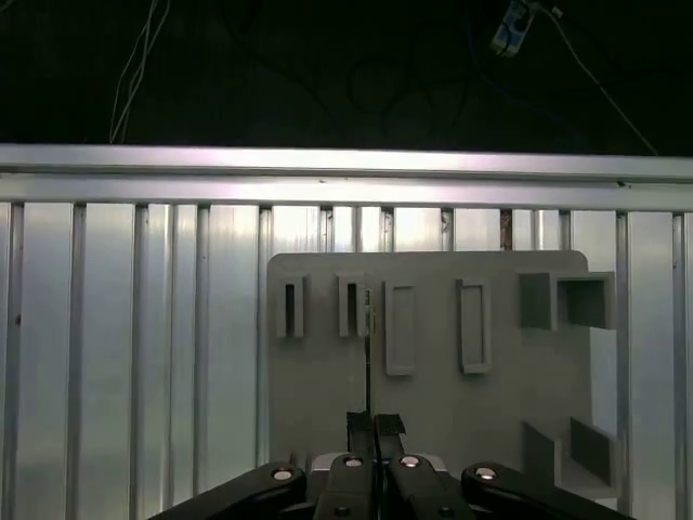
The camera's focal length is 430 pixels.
please estimate depth for point [131, 311]
(in millimeters) Roughly is fine.
=> 274 millimetres
Say the depth of point [447, 114]. (in millimeters) Roughly is fine.
=> 1127 millimetres
how far away is point [226, 16] from the camera in this shot
(in millimeters) Roughly is fine.
=> 1122 millimetres
is point [463, 24] further away than 500 millimetres from cam
Yes or no?
=> Yes
If you measured straight from point [530, 94] to point [447, 114] with a ruler, what would you get in millimeters? Roughly is fine.
=> 230 millimetres
